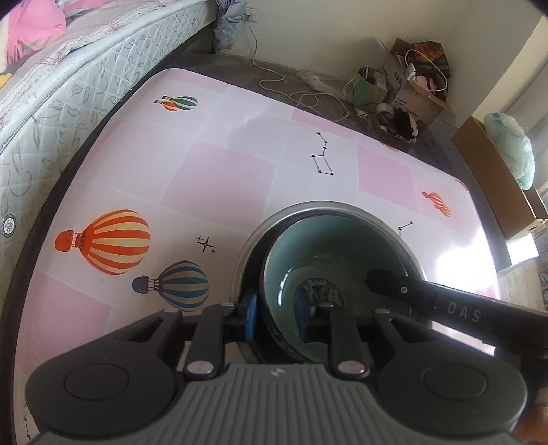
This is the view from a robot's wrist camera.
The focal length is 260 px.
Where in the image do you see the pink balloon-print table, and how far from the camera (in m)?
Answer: [219, 171], 0.258 meters
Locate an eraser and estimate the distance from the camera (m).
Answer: I can't tell, because I don't see any eraser.
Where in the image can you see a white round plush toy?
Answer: I don't see a white round plush toy.
